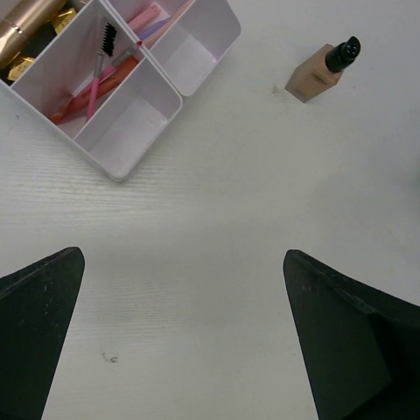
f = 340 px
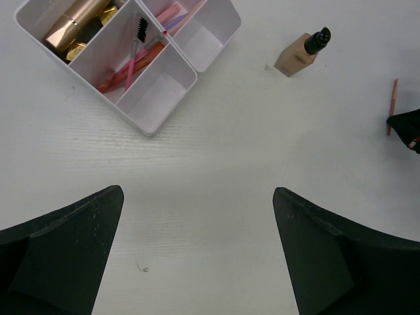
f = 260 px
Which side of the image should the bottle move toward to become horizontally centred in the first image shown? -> left
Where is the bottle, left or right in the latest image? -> right
